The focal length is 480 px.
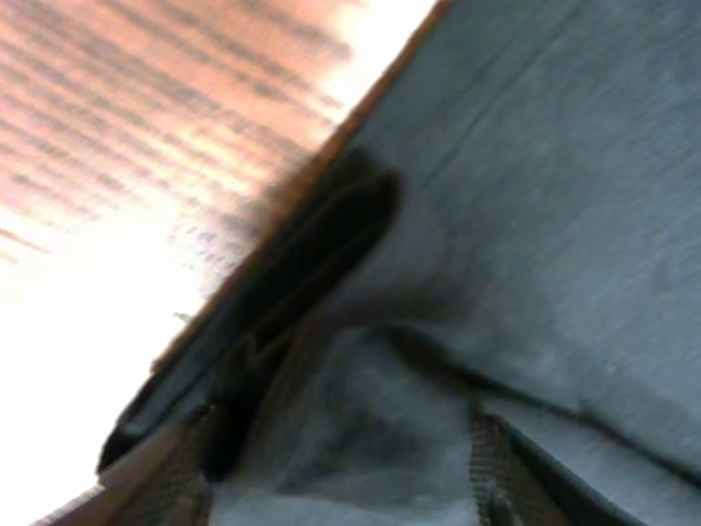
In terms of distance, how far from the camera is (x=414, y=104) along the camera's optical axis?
91 mm

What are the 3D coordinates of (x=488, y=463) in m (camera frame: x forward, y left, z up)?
(0.079, -0.023, -0.033)

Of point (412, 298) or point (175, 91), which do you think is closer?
point (175, 91)

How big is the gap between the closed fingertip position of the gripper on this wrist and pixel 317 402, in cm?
1.6

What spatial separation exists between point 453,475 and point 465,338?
0.04m

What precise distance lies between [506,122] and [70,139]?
0.277 ft

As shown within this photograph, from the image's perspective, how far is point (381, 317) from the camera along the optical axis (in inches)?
4.36

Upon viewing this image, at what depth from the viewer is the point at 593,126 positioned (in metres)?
0.10

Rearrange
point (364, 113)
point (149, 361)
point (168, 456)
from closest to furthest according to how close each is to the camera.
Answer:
point (168, 456) → point (364, 113) → point (149, 361)

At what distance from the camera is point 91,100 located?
0.09 meters

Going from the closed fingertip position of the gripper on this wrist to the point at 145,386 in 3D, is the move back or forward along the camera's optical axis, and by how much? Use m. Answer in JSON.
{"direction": "forward", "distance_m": 0.021}

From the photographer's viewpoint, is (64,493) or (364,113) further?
(64,493)

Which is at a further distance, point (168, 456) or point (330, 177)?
point (330, 177)

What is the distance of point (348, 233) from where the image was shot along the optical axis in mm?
101

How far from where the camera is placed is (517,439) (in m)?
0.08

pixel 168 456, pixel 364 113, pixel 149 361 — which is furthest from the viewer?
pixel 149 361

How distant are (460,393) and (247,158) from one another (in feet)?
0.25

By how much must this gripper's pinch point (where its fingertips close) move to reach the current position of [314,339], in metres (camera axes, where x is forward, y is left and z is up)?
(0.013, 0.007, 0.017)

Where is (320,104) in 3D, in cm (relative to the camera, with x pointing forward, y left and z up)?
(9.1, 0.6, 3.0)

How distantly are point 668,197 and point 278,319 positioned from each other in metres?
0.09

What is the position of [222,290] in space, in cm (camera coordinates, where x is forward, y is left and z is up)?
(10.7, 2.9, -0.6)

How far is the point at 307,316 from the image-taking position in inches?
4.24

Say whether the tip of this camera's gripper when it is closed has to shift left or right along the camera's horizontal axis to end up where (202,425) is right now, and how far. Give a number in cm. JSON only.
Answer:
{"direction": "left", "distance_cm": 2.5}

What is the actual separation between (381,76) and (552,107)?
3.4 cm

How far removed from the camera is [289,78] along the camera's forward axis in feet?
0.29

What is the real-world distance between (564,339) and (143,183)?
0.339 ft

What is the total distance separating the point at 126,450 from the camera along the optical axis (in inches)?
4.77
